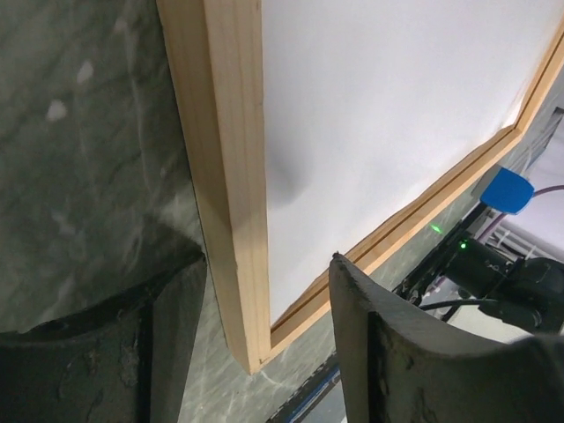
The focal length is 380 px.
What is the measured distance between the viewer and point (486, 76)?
0.256m

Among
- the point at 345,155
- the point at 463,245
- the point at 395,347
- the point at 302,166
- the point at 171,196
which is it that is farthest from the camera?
the point at 463,245

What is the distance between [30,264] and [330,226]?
0.462 ft

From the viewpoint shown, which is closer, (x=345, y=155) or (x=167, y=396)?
(x=167, y=396)

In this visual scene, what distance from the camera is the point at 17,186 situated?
0.288 ft

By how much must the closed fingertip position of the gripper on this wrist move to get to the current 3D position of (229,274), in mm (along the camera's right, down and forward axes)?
(-13, 6, -4)

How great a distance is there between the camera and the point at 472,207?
0.494 m

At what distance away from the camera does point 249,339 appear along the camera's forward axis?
0.176m

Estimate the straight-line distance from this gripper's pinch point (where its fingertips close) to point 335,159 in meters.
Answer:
0.058

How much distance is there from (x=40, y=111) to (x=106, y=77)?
0.054 feet

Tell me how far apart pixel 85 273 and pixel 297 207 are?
0.296 ft

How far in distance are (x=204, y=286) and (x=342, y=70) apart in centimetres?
9.9

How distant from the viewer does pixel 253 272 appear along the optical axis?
14.7cm

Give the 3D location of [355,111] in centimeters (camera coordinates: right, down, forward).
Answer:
(3.2, -4.4, 16.6)

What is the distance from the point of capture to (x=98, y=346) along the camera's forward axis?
0.064m

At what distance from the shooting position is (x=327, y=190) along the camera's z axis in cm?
18.4

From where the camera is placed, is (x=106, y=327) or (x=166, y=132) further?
(x=166, y=132)

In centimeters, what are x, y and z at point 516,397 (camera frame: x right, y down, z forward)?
(2.3, 1.8, 3.7)

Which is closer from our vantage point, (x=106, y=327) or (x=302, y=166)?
(x=106, y=327)

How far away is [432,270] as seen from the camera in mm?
475

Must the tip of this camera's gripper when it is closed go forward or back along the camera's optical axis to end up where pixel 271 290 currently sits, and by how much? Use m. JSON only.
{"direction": "forward", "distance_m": 0.042}

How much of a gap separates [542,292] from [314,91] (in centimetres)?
40.4

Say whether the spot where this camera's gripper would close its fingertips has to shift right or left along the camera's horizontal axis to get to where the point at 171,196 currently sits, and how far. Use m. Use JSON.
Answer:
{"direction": "left", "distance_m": 0.029}

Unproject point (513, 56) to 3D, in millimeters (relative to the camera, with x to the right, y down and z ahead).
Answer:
(165, -111, 271)

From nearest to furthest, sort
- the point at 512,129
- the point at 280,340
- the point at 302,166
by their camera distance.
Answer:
the point at 302,166
the point at 280,340
the point at 512,129

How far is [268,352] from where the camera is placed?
20.2 centimetres

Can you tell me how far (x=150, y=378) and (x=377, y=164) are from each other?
0.161 meters
